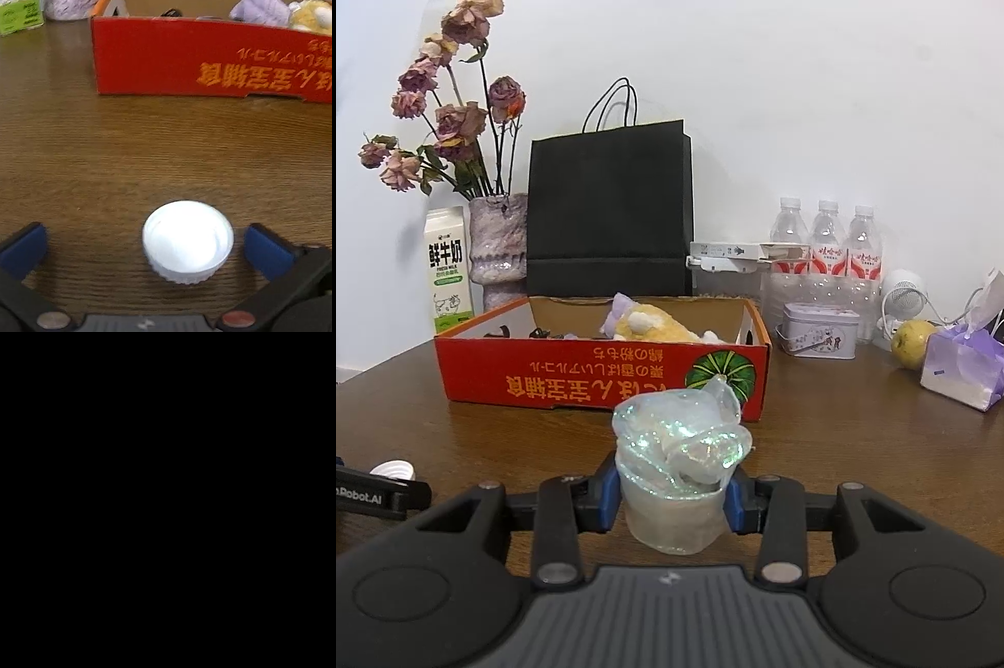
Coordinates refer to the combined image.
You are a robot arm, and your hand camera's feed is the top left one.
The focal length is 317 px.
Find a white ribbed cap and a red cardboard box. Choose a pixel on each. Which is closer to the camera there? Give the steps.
White ribbed cap: pixel (187, 245), depth ≈ 13.8 cm
Red cardboard box: pixel (233, 67), depth ≈ 25.4 cm
Comparison: 13.8 < 25.4
Closer to the camera: white ribbed cap
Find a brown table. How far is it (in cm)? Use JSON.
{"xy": [21, 143], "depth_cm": 22.5}
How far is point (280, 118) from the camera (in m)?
0.254
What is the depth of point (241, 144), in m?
0.226
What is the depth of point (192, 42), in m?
0.240
